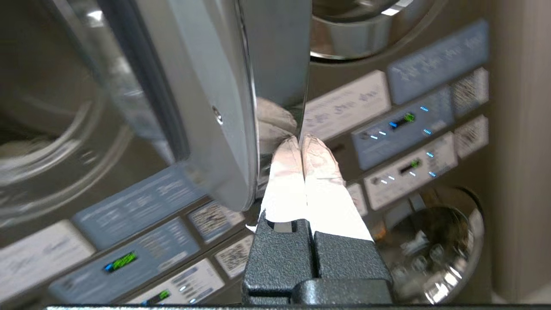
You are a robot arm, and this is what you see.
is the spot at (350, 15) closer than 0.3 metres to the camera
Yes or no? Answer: no
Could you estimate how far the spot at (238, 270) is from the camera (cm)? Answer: About 70.7 centimetres.
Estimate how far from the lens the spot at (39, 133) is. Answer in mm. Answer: Depth: 479 millimetres.
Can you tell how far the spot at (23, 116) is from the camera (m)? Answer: Close to 0.463 metres.
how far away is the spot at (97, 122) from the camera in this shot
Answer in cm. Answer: 50.1 centimetres, roughly.
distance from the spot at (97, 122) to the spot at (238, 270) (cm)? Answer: Close to 46.8 centimetres.
